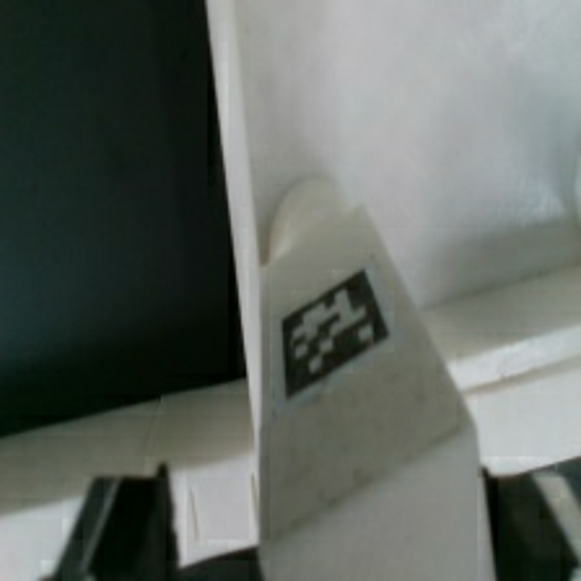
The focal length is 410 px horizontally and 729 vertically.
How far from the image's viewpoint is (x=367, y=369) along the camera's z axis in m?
0.07

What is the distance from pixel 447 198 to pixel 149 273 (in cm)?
11.1

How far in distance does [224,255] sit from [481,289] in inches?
3.92

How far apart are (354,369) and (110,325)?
0.364ft

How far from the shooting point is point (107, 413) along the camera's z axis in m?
0.16

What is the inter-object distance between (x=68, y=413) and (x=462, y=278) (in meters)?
0.15

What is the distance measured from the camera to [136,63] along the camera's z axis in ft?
0.44

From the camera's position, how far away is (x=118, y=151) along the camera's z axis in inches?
5.50

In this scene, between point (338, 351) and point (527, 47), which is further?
point (527, 47)

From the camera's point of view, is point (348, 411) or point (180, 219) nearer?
point (348, 411)

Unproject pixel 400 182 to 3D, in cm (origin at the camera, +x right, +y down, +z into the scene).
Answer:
(3.9, -2.1, 14.9)

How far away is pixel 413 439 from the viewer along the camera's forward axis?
61 millimetres

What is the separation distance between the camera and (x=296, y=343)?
87 mm

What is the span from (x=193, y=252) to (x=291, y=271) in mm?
55

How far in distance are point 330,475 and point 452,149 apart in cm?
11.0

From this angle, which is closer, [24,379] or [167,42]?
[167,42]

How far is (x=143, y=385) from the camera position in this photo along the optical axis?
6.27 inches

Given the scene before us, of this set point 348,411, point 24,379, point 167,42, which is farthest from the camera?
point 24,379

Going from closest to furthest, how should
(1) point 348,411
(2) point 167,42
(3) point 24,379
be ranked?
1. (1) point 348,411
2. (2) point 167,42
3. (3) point 24,379

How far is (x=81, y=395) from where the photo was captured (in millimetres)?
158

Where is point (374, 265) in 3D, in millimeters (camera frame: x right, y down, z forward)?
(19, -3, 96)

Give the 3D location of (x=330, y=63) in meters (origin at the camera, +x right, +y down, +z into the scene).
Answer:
(0.012, -0.042, 0.138)

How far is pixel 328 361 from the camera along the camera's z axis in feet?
0.26
